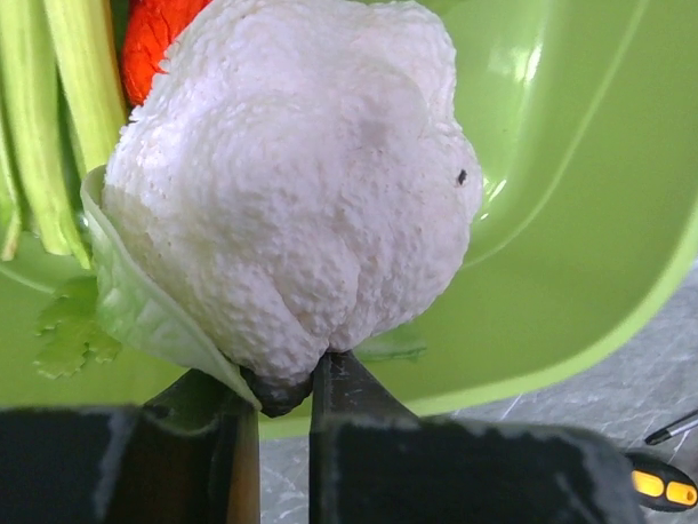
the spot at (269, 428) distance to camera	16.1 cm.
the spot at (545, 58) distance to camera	20.4 cm.
the spot at (494, 23) distance to camera	19.8 cm.
the spot at (330, 139) distance to camera	8.7 cm.
